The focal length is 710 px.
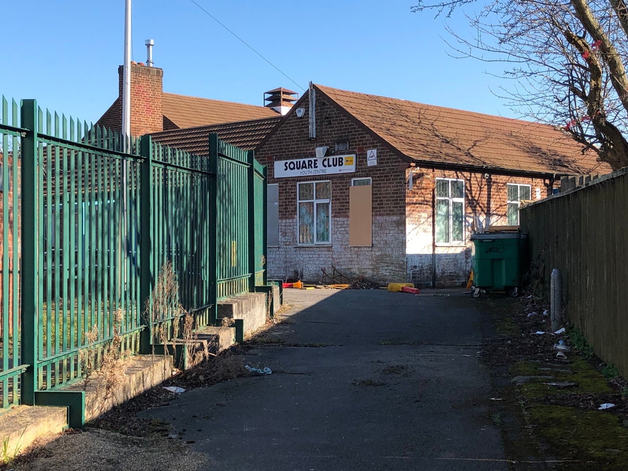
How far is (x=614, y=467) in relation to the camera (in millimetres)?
4512

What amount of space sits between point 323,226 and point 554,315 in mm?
11027

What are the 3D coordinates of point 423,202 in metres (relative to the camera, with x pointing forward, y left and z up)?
(19.42, -2.99, 0.89)

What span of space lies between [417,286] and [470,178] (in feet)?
13.0

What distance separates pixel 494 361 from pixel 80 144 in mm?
5303

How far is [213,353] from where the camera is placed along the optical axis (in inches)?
328

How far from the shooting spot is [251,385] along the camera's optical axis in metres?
7.21

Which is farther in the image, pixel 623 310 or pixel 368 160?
pixel 368 160

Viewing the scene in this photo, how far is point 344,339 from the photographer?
10234 mm

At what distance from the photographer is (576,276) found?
9.50 m

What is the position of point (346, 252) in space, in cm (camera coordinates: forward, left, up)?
(2006, -92, -49)

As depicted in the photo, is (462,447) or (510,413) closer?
(462,447)

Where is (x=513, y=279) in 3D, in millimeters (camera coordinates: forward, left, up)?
(15484, -4361, -971)

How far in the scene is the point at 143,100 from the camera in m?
28.2

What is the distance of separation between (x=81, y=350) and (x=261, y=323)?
548cm

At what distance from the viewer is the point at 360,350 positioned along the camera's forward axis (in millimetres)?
9297

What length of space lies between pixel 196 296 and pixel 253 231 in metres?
3.12

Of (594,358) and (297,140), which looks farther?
(297,140)

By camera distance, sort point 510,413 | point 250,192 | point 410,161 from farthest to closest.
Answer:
point 410,161
point 250,192
point 510,413

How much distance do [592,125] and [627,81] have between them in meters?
1.58

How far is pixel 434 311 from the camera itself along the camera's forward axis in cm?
1340

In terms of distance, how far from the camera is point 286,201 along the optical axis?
21188 mm

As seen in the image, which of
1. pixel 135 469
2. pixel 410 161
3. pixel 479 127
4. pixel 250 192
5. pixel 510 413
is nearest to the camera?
pixel 135 469
